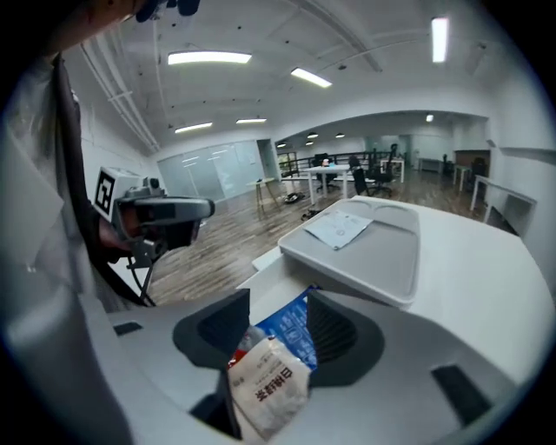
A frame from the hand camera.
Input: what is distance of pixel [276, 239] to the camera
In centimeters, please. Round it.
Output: 183
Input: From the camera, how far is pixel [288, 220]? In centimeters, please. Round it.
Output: 228
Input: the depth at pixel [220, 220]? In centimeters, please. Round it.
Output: 303
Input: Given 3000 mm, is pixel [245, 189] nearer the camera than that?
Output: No.
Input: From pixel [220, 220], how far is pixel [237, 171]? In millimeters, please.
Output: 3113
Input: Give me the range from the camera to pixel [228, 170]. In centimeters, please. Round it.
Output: 502
